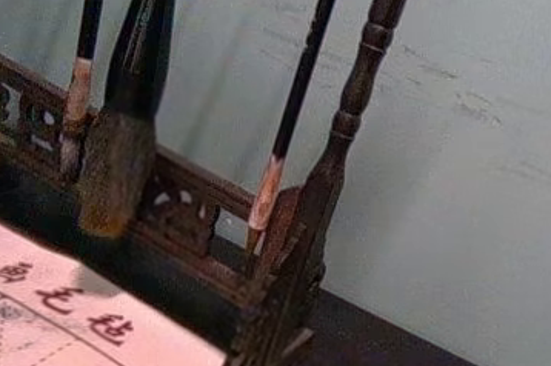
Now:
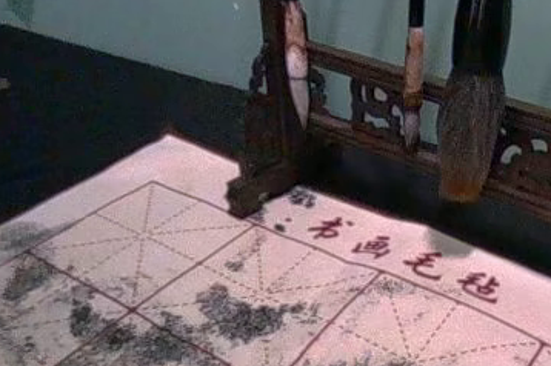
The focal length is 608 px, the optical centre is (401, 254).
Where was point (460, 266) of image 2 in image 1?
[99, 306]
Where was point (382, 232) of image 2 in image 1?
[26, 260]
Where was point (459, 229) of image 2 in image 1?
[112, 271]
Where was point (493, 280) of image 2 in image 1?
[127, 324]
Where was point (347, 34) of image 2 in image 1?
[60, 63]
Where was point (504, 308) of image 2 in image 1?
[126, 351]
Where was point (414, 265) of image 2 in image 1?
[47, 296]
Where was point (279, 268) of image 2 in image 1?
out of view
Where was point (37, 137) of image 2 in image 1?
out of view
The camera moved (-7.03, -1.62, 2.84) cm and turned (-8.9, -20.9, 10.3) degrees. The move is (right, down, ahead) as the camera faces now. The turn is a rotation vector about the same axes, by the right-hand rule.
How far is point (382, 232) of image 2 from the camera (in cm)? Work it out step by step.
Match in image 1: (26, 260)
Lens distortion: small
Corrected for the turn = (26, 260) rotated by (8.9, 20.9, -10.3) degrees = (282, 210)
Parallax in x = 282 - 382 = -100 px
Pixels from centre = 282 - 401 = -119 px
Depth = (focal length * move right - pixels from centre * move ahead) / parallax = (608 * (-7.03) - (-119) * 2.84) / (-100) = (-4274.24 - (-337.96)) / (-100) = -3936.28 / (-100) = 39.4 cm
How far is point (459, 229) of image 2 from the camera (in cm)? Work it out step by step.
Match in image 1: (112, 271)
Lens distortion: small
Corrected for the turn = (112, 271) rotated by (8.9, 20.9, -10.3) degrees = (351, 206)
Parallax in x = 351 - 459 = -108 px
Pixels from centre = 351 - 401 = -50 px
Depth = (focal length * move right - pixels from centre * move ahead) / parallax = (608 * (-7.03) - (-50) * 2.84) / (-108) = (-4274.24 - (-142)) / (-108) = -4132.24 / (-108) = 38.3 cm
